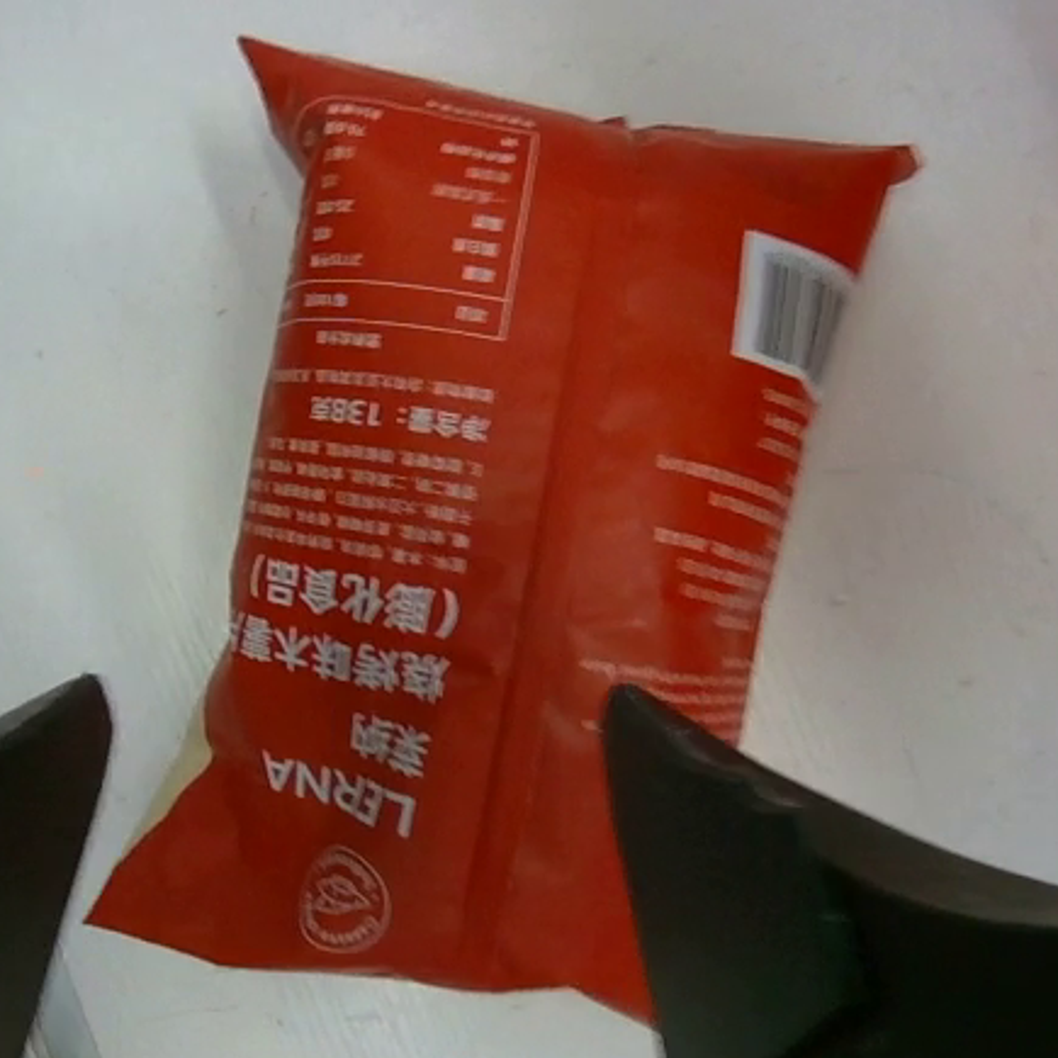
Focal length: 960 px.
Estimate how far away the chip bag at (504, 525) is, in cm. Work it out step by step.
Actual size ≈ 21.5 cm
Opposite edges: (425, 979), (576, 116)
Apparent size = √((576 - 425)² + (979 - 116)²) = 876 px
Distance from the camera = focal length × actual size / apparent size = 960 × 21.5 / 876 = 23.6 cm
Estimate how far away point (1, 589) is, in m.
0.328
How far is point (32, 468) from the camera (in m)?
0.326
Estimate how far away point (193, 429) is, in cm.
31.9
